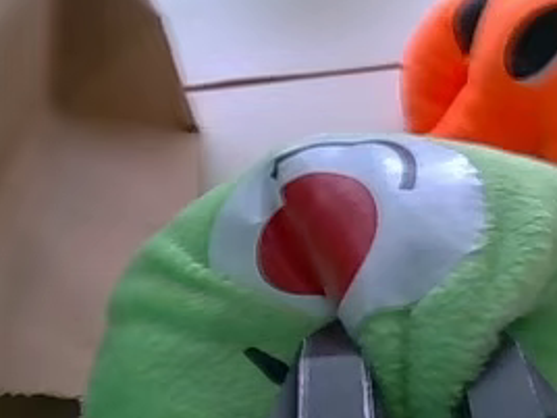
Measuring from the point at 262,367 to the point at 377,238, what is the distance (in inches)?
0.87

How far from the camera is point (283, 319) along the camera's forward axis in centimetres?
10.2

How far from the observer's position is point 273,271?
106 mm

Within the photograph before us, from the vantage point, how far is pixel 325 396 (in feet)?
0.253

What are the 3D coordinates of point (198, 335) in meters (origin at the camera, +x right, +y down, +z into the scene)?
(-0.011, 0.017, 0.109)

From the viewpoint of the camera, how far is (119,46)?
9.99 inches

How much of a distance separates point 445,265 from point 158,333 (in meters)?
0.044

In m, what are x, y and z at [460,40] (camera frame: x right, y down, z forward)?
(0.051, -0.047, 0.231)

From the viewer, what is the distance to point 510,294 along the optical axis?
8.4 centimetres

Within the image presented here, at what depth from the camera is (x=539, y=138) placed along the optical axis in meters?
0.200

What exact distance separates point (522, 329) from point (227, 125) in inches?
8.00

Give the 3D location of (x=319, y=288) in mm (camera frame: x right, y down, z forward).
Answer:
(5, 10, 101)

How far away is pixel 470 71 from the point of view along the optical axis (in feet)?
0.704

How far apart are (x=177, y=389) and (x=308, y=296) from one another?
0.021 meters

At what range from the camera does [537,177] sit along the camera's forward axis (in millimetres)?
99

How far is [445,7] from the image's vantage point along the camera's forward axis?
238 mm
